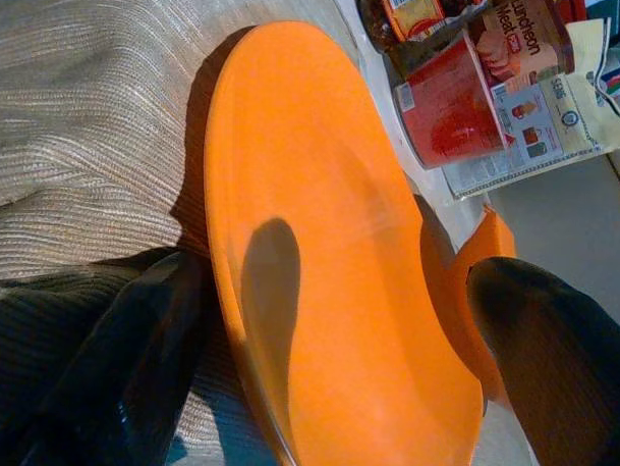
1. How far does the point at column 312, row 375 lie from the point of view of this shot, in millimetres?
135 millimetres
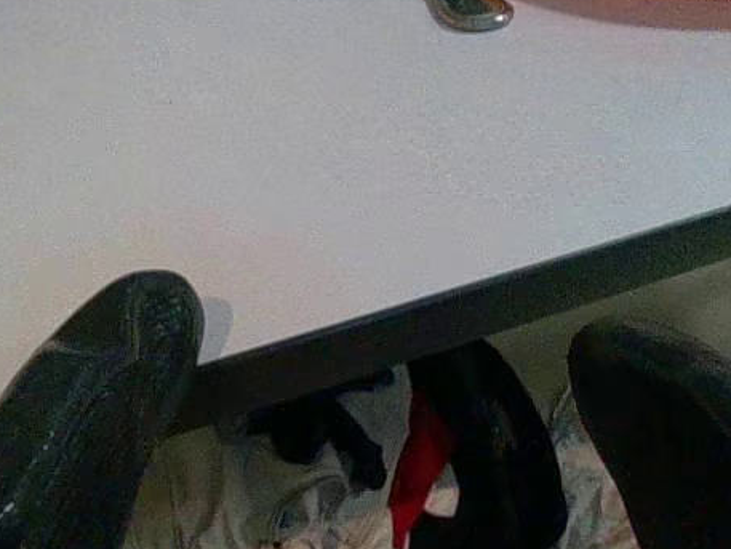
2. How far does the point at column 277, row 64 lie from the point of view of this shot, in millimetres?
168 millimetres
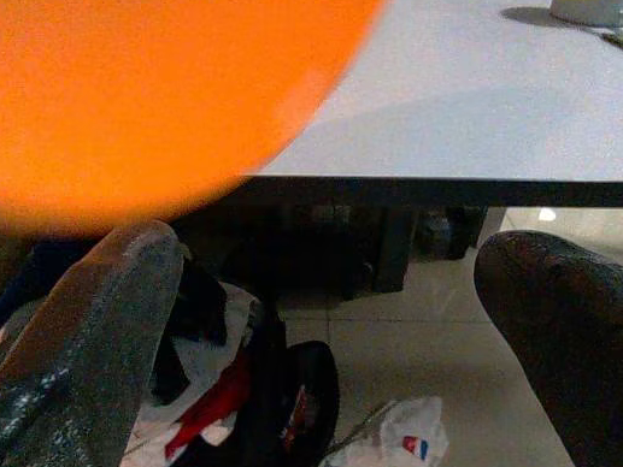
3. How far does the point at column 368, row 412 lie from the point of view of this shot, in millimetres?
905 millimetres
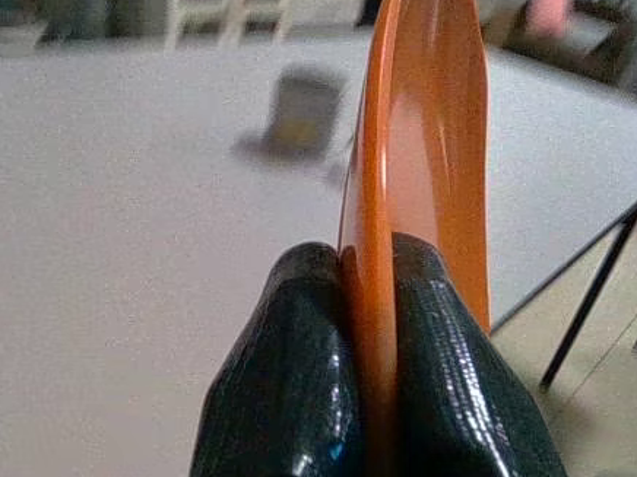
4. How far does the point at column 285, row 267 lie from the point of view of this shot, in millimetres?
80 millimetres
